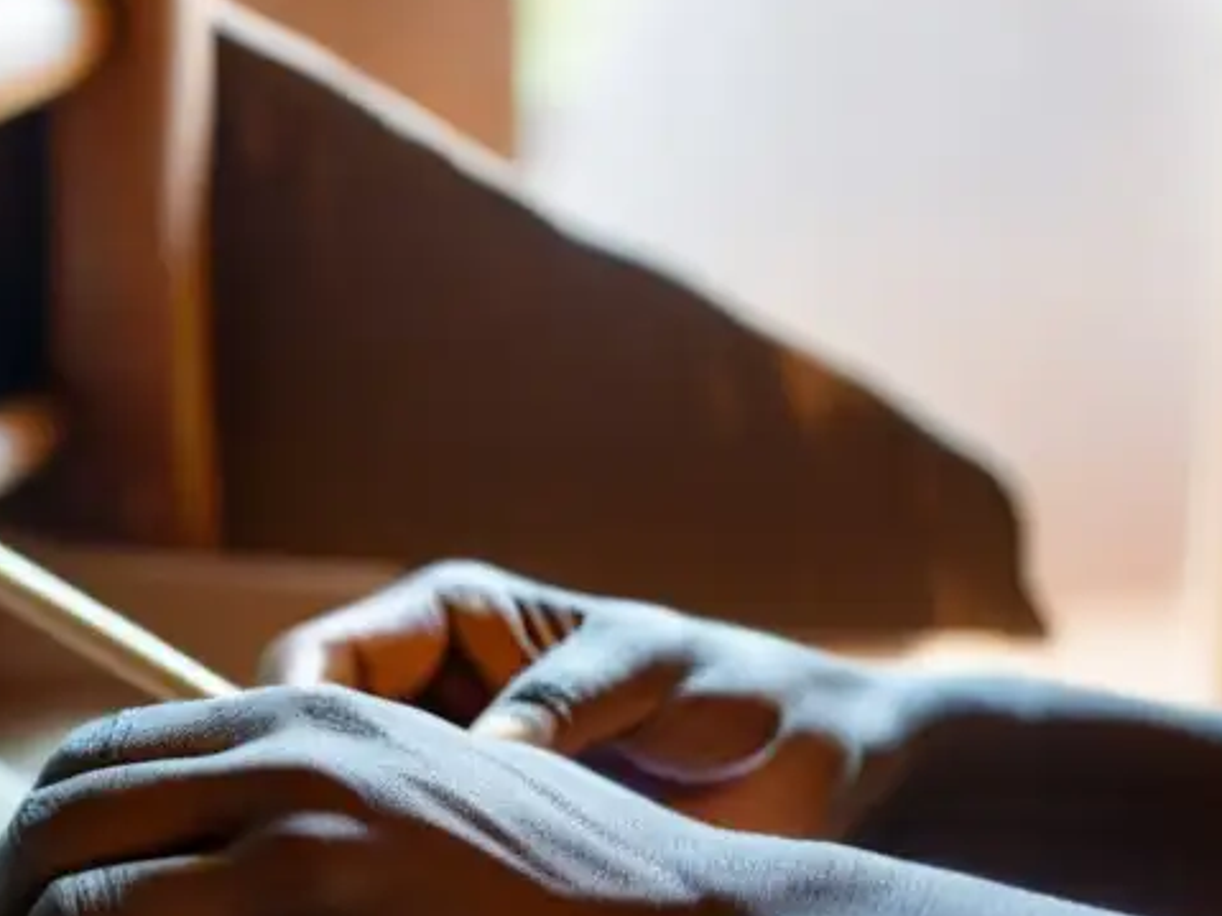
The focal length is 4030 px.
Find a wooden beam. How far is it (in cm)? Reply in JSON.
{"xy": [552, 394], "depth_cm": 109.8}
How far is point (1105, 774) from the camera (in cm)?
96.1
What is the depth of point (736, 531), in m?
1.101
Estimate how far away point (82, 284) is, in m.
1.072
